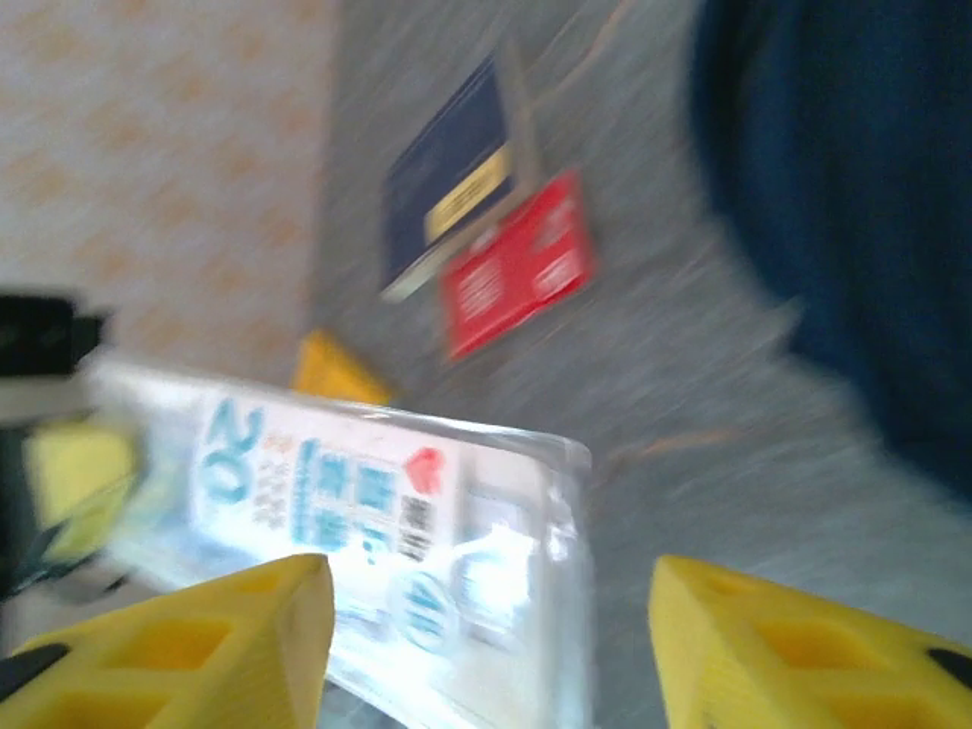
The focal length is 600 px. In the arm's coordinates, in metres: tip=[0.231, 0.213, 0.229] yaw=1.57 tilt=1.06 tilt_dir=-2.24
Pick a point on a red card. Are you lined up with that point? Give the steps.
Red card: pixel (517, 258)
Where the gripper would land if it went straight down: (965, 493)
Offset right in the picture ≈ -0.238 m
Offset up in the picture ≈ 0.142 m
Picture right, in the arm's axes = (cos(yaw), sin(yaw)) = (cos(1.57), sin(1.57)) = (0.001, 1.000)
Picture up, in the arm's axes = (-sin(yaw), cos(yaw)) = (-1.000, 0.001)
Move = offset right × picture right + offset up × picture up = -0.238 × (0.001, 1.000) + 0.142 × (-1.000, 0.001) = (-0.142, -0.238) m
New position = tip + move = (0.231, 0.213) + (-0.142, -0.238) = (0.089, -0.025) m
Distance to move = √((-0.142)² + (-0.238)²) = 0.277 m
Lined up (within 0.02 m)? 0.277 ≥ 0.02, so no
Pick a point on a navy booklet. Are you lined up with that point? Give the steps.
Navy booklet: pixel (448, 173)
Where the gripper would land if it went straight down: (965, 493)
Offset right in the picture ≈ -0.315 m
Offset up in the picture ≈ 0.231 m
Picture right, in the arm's axes = (cos(yaw), sin(yaw)) = (cos(1.57), sin(1.57)) = (0.001, 1.000)
Picture up, in the arm's axes = (-sin(yaw), cos(yaw)) = (-1.000, 0.001)
Move = offset right × picture right + offset up × picture up = -0.315 × (0.001, 1.000) + 0.231 × (-1.000, 0.001) = (-0.231, -0.315) m
New position = tip + move = (0.231, 0.213) + (-0.231, -0.315) = (0.000, -0.102) m
Distance to move = √((-0.231)² + (-0.315)²) = 0.391 m
Lined up (within 0.02 m)? 0.391 ≥ 0.02, so no
